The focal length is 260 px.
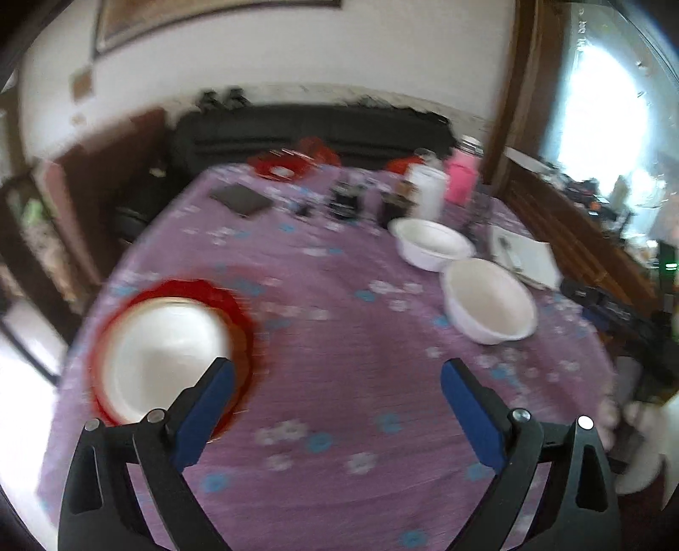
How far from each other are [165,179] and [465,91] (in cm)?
204.5

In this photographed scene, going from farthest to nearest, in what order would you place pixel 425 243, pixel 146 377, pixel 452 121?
pixel 452 121
pixel 425 243
pixel 146 377

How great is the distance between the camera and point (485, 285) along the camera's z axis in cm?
36.1

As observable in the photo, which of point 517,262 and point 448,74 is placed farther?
point 448,74

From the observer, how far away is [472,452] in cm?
20.7

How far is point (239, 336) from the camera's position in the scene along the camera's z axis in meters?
0.245

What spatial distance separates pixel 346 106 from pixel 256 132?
0.566 m

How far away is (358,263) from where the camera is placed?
403 mm

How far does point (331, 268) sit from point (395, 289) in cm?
9.9

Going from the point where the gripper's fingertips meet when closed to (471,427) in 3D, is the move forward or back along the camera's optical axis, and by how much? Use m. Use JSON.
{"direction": "back", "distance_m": 0.056}

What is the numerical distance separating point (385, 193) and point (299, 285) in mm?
259

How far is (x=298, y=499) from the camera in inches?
6.65

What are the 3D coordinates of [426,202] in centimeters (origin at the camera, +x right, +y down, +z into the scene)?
(17.6, -16.7, 48.6)

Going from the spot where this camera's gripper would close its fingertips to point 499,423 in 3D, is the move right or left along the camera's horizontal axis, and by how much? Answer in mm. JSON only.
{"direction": "right", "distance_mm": 51}

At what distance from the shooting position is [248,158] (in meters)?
1.325

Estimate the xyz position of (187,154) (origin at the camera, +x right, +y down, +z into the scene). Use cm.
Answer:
(-91.4, -79.1, 123.7)

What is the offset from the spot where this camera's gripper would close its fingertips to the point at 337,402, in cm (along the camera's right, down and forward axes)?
(-0.1, 8.4, 11.6)

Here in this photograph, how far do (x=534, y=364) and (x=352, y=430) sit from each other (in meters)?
0.286

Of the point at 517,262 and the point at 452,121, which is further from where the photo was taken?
the point at 452,121

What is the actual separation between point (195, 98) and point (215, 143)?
474 millimetres

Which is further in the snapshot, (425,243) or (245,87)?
(245,87)

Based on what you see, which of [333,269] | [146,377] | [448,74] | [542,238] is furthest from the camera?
[448,74]

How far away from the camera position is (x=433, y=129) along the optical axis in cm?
134.5

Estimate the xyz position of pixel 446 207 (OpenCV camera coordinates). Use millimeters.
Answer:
(274, -198, 602)

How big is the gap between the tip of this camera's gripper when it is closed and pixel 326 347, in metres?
0.166

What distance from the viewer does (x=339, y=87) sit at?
4.304 feet

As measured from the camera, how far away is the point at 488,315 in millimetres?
345
